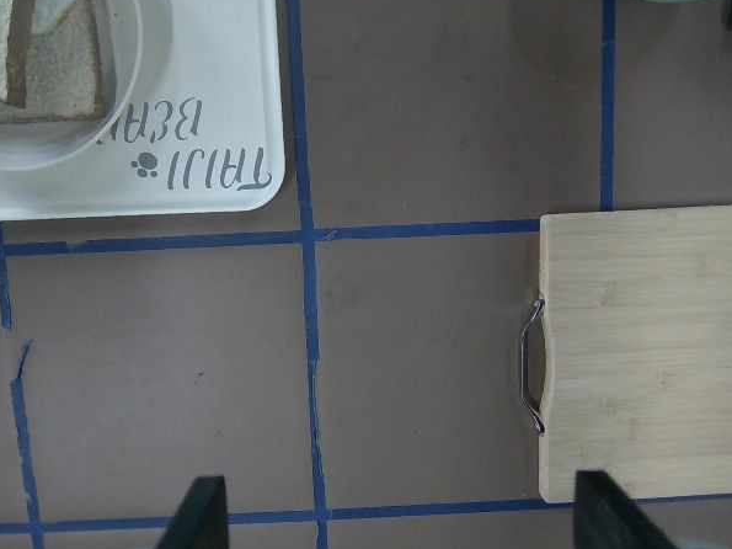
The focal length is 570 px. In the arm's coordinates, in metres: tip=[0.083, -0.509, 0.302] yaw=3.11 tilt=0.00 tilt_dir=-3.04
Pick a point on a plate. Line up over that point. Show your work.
Plate: pixel (14, 147)
Spot straight below the gripper: (368, 316)
Offset right in the image ~ -0.273 m
Offset up in the image ~ 0.137 m
Image right, in the arm's axes = (cos(yaw), sin(yaw)) = (cos(3.11), sin(3.11)) = (-1.000, 0.032)
Image up, in the arm's axes = (-sin(yaw), cos(yaw)) = (-0.032, -1.000)
Move = offset right * image right + offset up * image up = -0.273 * (-1.000, 0.032) + 0.137 * (-0.032, -1.000) = (0.269, -0.146) m
New position = tip + move = (0.083, -0.509) + (0.269, -0.146) = (0.352, -0.655) m
Length of the move = sqrt(0.269**2 + (-0.146)**2) = 0.306 m
Lined up to begin with (within 0.02 m)? 0.306 >= 0.02, so no
